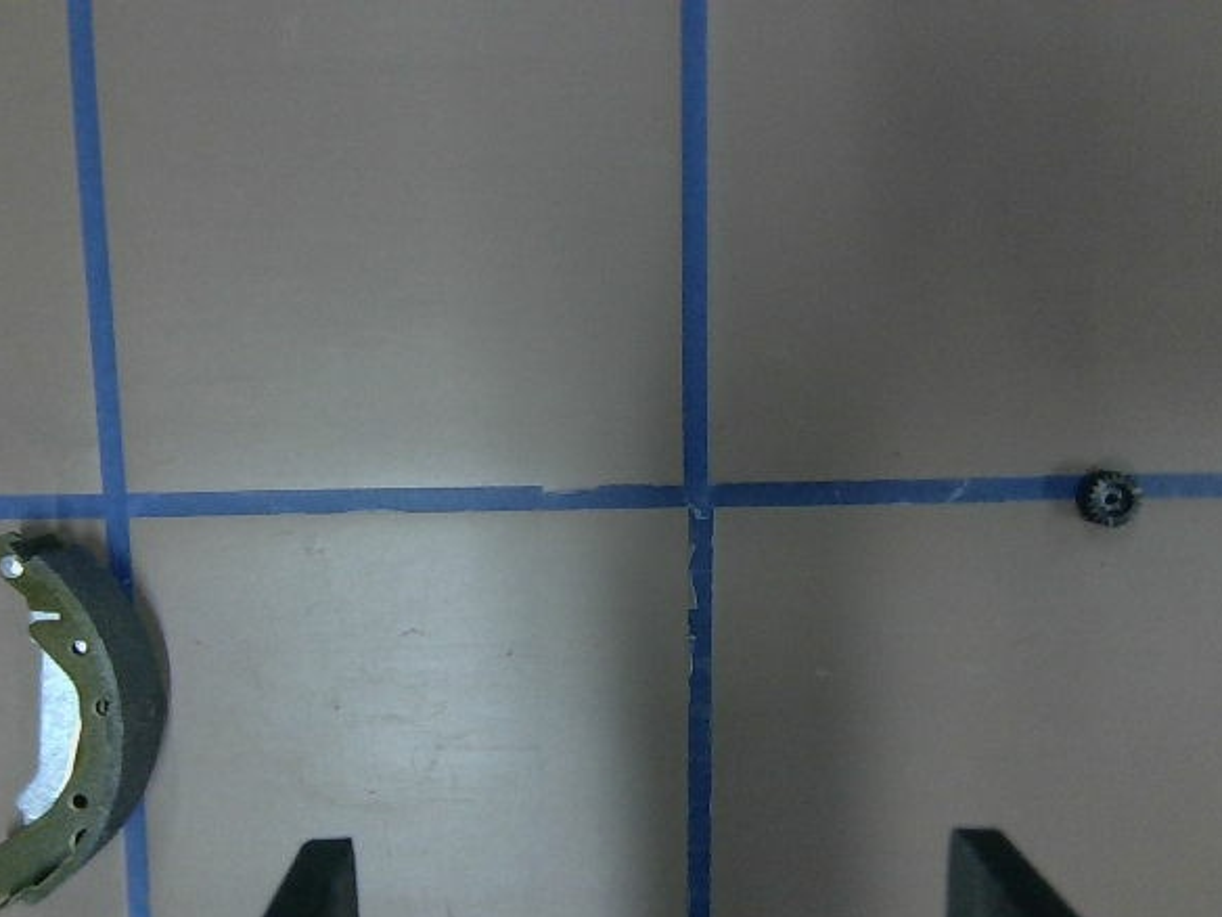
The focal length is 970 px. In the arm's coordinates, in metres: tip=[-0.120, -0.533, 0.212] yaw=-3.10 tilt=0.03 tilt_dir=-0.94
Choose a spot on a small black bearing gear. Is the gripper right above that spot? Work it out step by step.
Small black bearing gear: at (1105, 493)
Spot straight below the gripper: (616, 597)
Gap right in the picture ≈ 0.192 m
Gap up in the picture ≈ 0.040 m
Picture right, in the arm's axes = (cos(yaw), sin(yaw)) = (cos(-3.10), sin(-3.10)) = (-0.999, -0.042)
Picture up, in the arm's axes = (-sin(yaw), cos(yaw)) = (0.042, -0.999)
Move = gap right * picture right + gap up * picture up = 0.192 * (-0.999, -0.042) + 0.040 * (0.042, -0.999) = (-0.190, -0.048) m
Target = tip + move = (-0.120, -0.533) + (-0.190, -0.048) = (-0.310, -0.581) m
Length of the move = sqrt((-0.190)^2 + (-0.048)^2) = 0.196 m
Lined up (within 0.02 m)? 0.196 >= 0.02, so no
